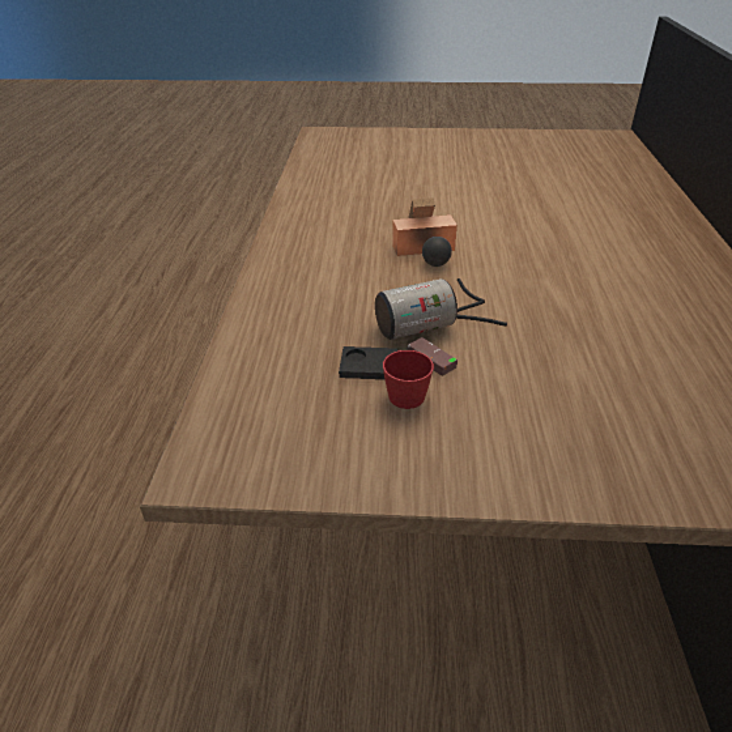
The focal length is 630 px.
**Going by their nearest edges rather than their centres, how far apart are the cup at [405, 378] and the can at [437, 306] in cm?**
7.8

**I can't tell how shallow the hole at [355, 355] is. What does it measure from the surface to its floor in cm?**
0.7

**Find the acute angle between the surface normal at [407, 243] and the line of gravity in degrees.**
90

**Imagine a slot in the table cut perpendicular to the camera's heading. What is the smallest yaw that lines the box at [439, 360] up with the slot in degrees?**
50

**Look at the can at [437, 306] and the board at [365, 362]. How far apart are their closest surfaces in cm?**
2.0

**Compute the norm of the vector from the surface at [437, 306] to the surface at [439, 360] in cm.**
8.8

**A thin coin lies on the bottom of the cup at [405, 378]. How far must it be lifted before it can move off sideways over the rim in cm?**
5.0

